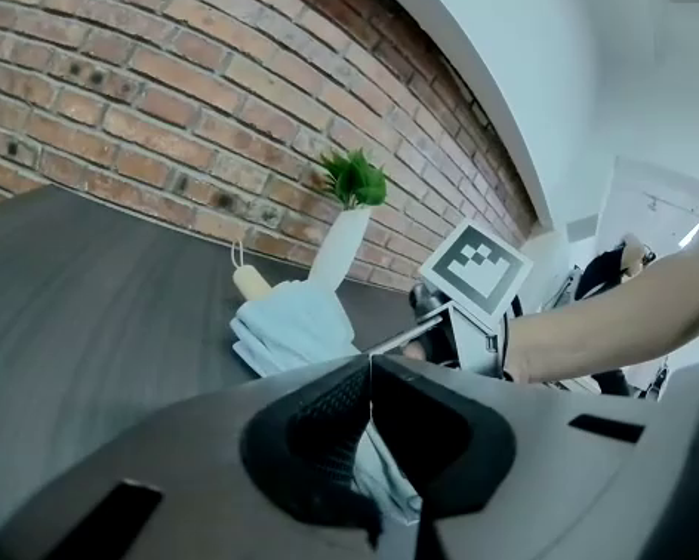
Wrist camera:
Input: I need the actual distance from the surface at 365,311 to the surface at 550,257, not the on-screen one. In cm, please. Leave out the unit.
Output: 134.2
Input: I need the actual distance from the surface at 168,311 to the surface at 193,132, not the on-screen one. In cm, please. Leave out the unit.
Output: 33.3
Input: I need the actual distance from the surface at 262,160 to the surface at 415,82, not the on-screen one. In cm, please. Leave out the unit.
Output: 44.7
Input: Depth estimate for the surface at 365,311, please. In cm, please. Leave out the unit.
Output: 51.4
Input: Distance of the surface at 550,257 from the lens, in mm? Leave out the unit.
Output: 1070
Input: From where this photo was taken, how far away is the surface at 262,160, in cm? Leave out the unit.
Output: 41.0
